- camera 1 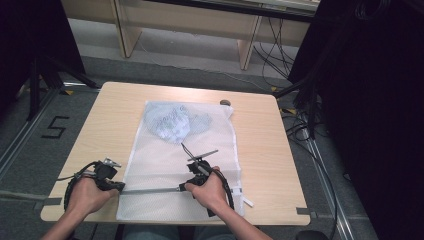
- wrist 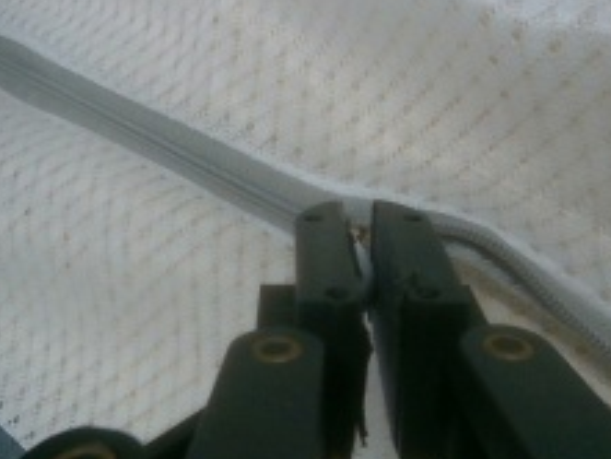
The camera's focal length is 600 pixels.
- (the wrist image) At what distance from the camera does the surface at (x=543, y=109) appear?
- 12.8 centimetres.
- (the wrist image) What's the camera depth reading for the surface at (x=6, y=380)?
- 16.8 centimetres.
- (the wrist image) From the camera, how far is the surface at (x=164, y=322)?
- 15.0 centimetres.
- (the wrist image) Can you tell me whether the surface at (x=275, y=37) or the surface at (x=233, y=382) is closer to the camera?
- The surface at (x=233, y=382).
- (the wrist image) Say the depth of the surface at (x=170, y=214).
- 15.6 centimetres.
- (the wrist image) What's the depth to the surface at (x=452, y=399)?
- 7.2 centimetres.
